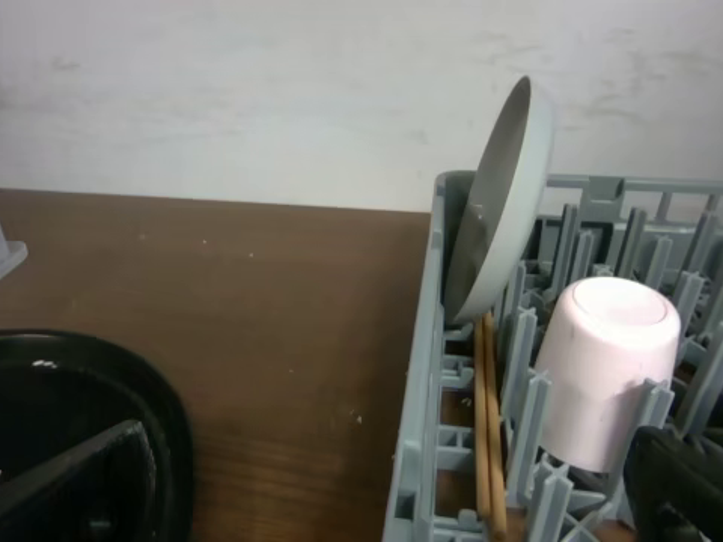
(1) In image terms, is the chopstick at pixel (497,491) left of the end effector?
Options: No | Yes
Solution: No
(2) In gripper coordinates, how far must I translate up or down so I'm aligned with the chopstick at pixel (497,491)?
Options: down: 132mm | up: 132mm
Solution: down: 132mm
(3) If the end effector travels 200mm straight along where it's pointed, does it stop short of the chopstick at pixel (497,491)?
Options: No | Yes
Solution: No
